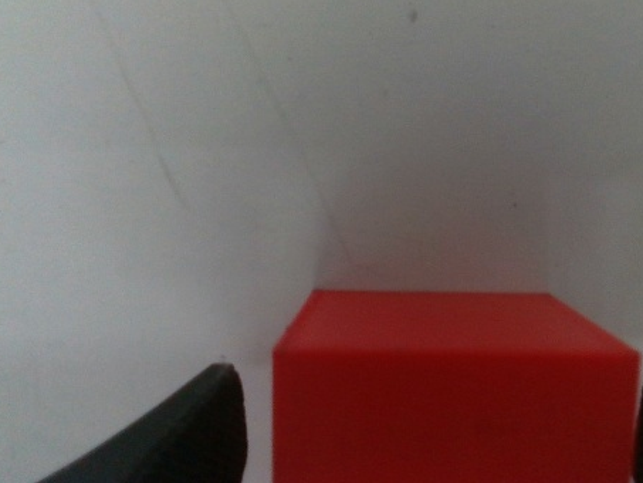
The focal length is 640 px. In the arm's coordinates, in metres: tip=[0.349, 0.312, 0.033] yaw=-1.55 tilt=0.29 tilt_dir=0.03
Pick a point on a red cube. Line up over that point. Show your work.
Red cube: pixel (453, 394)
Going straight down, the gripper lands at: (437, 420)
Error right in the image ~ 0.001 m
Error up in the image ~ 0.011 m
Image right, in the arm's axes = (cos(yaw), sin(yaw)) = (cos(-1.55), sin(-1.55)) = (0.021, -1.000)
Image up, in the arm's axes = (-sin(yaw), cos(yaw)) = (1.000, 0.021)
Move = error right * image right + error up * image up = 0.001 * (0.021, -1.000) + 0.011 * (1.000, 0.021) = (0.011, -0.001) m
New position = tip + move = (0.349, 0.312) + (0.011, -0.001) = (0.360, 0.311) m
Distance to move = sqrt(0.011**2 + (-0.001)**2) = 0.011 m
Already lined up (within 0.02 m)? 0.011 < 0.02, so yes
